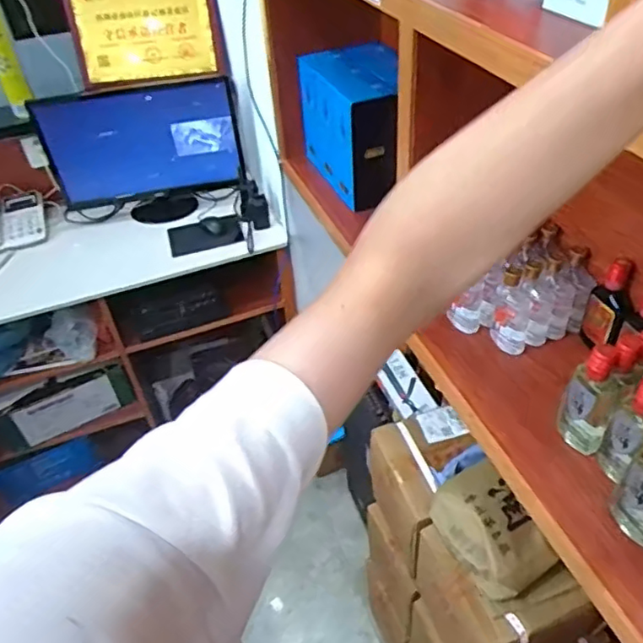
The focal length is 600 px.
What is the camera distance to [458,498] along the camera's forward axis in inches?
39.34

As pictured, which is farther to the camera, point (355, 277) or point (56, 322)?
point (56, 322)

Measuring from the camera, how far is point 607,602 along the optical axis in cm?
65.1

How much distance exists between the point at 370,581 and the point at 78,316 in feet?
3.217

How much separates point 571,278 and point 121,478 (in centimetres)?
79.5

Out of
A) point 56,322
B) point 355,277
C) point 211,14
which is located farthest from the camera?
point 211,14

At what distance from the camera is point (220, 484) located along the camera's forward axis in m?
0.247

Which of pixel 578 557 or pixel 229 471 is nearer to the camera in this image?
pixel 229 471

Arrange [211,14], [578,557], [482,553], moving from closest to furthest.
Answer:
[578,557] → [482,553] → [211,14]

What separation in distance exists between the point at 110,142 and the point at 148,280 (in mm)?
354

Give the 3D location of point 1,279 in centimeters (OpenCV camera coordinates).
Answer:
(-81.5, -10.6, 154.4)

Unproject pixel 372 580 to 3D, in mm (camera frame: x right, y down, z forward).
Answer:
(129, 653, 1490)

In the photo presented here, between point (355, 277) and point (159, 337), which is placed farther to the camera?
point (159, 337)

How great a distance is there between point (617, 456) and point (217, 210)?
1.318 meters

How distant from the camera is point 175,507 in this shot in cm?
24.0

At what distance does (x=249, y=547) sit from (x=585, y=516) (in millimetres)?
594

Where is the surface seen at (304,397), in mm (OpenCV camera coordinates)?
(-8, 35, 275)

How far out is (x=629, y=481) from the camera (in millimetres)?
654

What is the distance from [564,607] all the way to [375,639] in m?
0.766

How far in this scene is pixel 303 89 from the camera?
1347 mm

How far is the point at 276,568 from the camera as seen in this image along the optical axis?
5.609 ft

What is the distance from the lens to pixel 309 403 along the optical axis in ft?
0.908

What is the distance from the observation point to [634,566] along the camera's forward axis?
0.662 metres
